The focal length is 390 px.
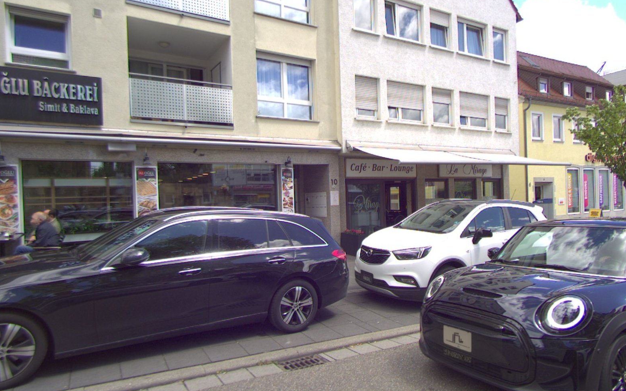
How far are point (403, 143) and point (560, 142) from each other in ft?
54.8

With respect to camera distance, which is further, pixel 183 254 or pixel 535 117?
pixel 535 117

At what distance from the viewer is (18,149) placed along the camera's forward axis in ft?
26.5

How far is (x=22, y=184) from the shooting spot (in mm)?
8728

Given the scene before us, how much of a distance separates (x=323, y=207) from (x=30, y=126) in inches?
293

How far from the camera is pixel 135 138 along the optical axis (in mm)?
8927

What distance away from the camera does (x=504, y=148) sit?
1565cm

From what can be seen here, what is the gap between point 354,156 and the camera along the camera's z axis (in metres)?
12.6

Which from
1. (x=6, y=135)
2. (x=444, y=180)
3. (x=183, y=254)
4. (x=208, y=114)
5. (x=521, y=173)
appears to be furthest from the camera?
(x=521, y=173)

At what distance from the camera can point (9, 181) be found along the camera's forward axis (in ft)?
26.2

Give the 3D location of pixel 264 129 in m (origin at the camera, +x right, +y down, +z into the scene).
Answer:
(-1.33, -1.74, 10.83)

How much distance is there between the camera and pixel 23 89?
26.4 feet

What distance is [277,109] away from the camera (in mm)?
11480

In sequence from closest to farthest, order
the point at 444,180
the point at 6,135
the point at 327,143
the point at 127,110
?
1. the point at 6,135
2. the point at 127,110
3. the point at 327,143
4. the point at 444,180

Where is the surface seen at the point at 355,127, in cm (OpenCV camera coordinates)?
(129, -200, 1209)

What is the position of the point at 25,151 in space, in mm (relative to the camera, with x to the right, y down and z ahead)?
(-5799, -850, 8112)

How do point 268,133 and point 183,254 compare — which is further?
point 268,133

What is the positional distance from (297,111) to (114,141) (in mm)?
5157

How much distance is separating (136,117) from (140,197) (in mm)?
1781

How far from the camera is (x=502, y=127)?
620 inches

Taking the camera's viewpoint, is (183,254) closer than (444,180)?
Yes

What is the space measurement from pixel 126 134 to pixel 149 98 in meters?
1.07

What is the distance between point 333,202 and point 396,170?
9.47 ft
